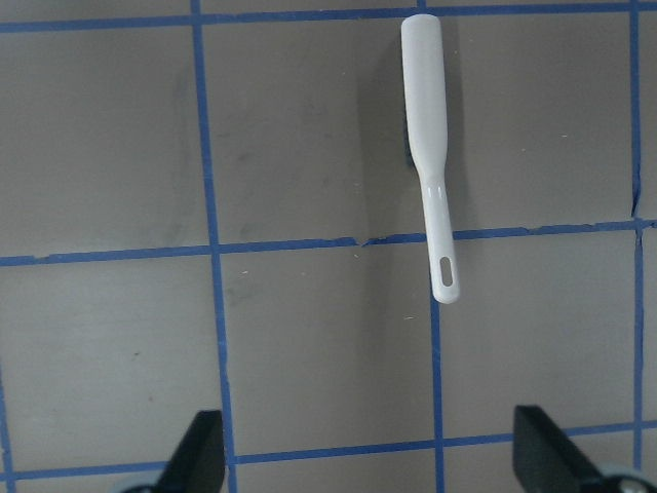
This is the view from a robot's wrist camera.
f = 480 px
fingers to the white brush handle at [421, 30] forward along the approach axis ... 31.6cm.
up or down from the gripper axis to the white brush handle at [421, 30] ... Up.
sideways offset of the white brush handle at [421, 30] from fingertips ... Right: 7.1cm.
